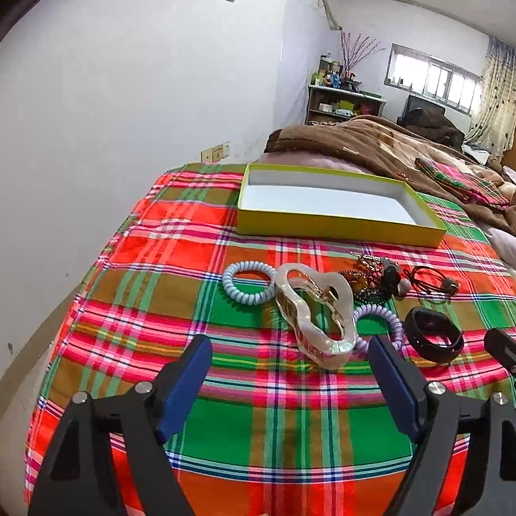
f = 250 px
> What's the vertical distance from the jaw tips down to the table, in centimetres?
About 4.9 cm.
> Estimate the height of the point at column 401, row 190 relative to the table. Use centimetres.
About 1.8 cm.
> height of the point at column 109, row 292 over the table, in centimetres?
About 0.0 cm.
